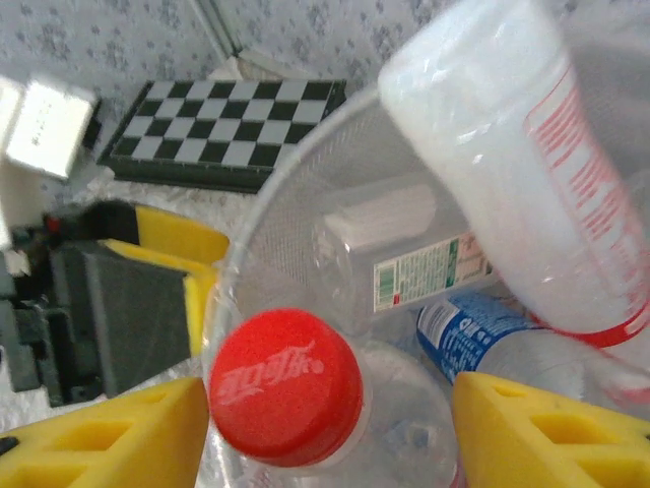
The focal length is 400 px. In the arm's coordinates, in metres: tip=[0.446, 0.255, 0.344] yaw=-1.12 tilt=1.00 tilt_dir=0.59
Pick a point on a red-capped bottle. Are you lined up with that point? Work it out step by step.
Red-capped bottle: at (286, 387)
Spot straight below the gripper: (330, 394)
Offset right in the picture ≈ -0.004 m
Offset up in the picture ≈ -0.003 m
Picture right, in the arm's axes = (cos(yaw), sin(yaw)) = (cos(-1.12), sin(-1.12)) = (0.436, -0.900)
Picture up, in the arm's axes = (-sin(yaw), cos(yaw)) = (0.900, 0.436)
Move = offset right * picture right + offset up * picture up = -0.004 * (0.436, -0.900) + (-0.003) * (0.900, 0.436) = (-0.004, 0.002) m
Target = tip + move = (0.446, 0.255) + (-0.004, 0.002) = (0.442, 0.257) m
Length of the move = sqrt((-0.004)^2 + 0.002^2) = 0.004 m
Lined up (within 0.02 m)? 0.004 < 0.02, so yes
